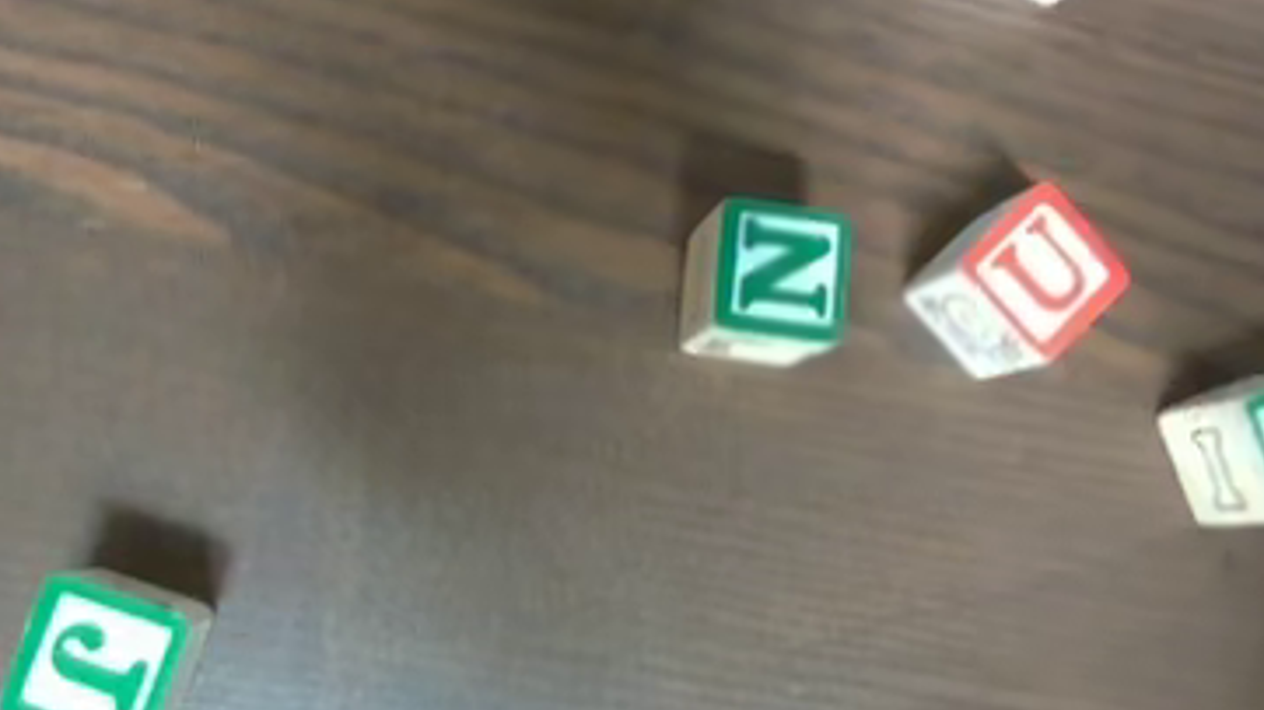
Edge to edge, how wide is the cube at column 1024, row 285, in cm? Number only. 4.0
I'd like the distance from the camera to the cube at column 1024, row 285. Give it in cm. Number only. 25.1
